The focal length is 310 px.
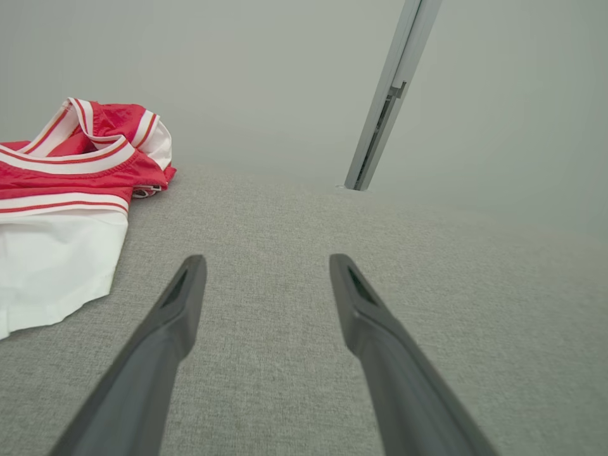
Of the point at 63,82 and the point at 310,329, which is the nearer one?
the point at 310,329

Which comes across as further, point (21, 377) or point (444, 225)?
point (444, 225)

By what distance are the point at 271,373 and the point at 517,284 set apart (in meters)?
0.280

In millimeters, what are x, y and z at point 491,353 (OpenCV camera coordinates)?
(141, 94, 238)

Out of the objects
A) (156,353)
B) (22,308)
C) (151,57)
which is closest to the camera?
(156,353)

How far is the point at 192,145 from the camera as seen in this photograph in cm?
76.0

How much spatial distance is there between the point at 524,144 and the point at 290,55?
62.7cm

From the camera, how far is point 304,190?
43.4 cm

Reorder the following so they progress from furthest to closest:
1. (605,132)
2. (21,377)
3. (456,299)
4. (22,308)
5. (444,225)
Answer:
(605,132) > (444,225) > (456,299) > (22,308) > (21,377)

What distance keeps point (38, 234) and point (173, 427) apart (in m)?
0.173

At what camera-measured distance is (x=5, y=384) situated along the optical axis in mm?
140

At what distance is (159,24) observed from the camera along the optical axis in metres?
0.622

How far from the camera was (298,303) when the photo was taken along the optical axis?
0.765 feet

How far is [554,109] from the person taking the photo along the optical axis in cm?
78.8

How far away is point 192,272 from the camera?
0.301 feet

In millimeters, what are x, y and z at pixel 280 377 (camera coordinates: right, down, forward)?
(-14, 90, 182)

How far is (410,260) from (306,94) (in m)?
0.536

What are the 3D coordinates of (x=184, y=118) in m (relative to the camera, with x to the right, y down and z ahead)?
(-0.285, -0.261, 0.724)

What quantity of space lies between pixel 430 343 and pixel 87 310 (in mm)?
240

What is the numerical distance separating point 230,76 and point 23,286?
0.633m

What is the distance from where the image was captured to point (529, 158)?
851 mm

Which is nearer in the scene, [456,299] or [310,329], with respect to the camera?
[310,329]

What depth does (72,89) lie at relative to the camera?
663 millimetres
